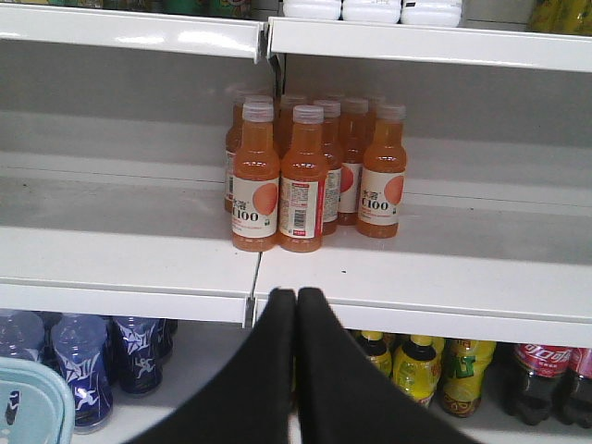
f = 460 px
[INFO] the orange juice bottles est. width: 5.7 cm
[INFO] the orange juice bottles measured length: 19.9 cm
